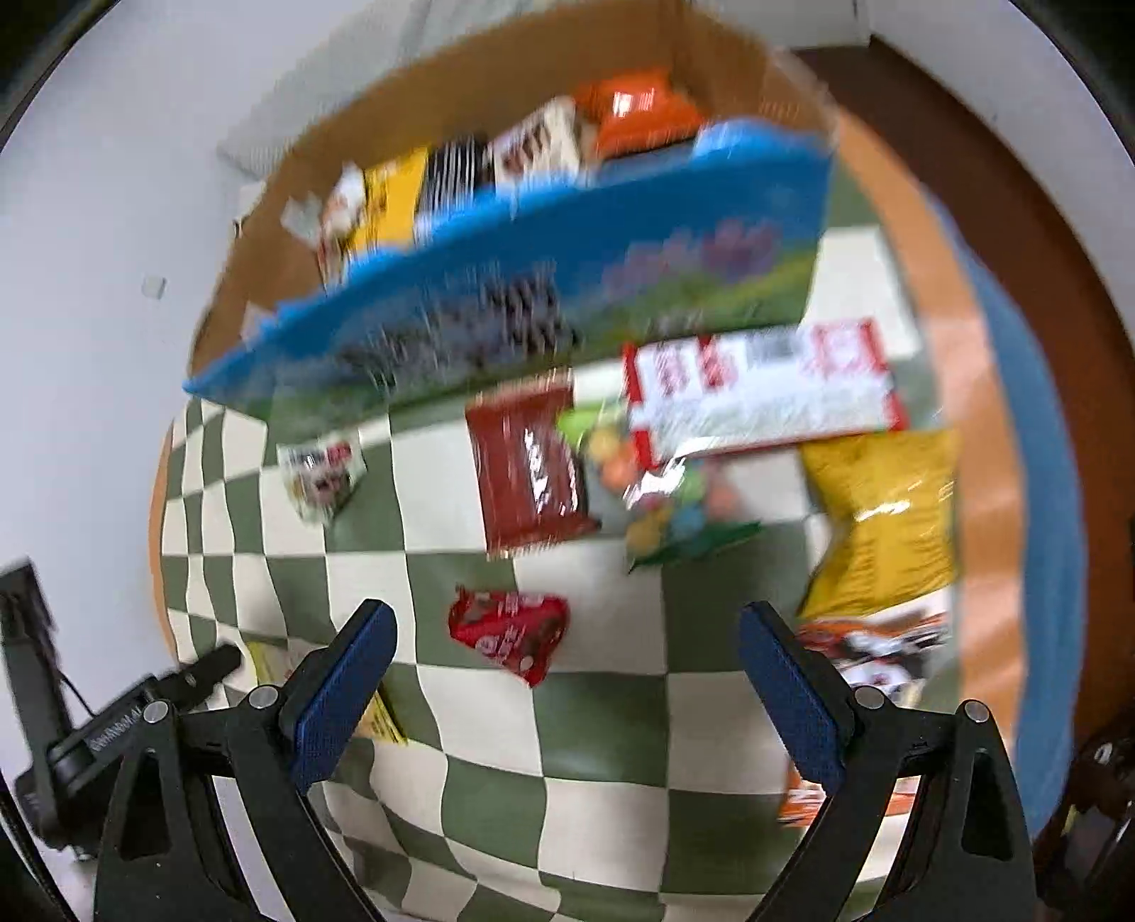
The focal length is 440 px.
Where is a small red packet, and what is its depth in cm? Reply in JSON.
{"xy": [511, 628], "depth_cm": 22.5}
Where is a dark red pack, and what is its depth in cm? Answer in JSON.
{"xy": [529, 465], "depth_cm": 24.0}
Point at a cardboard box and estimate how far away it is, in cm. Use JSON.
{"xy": [554, 298], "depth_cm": 16.7}
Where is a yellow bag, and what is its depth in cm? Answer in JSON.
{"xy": [884, 518], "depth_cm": 16.5}
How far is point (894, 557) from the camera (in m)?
0.162
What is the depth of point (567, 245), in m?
0.135
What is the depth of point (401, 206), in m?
0.259
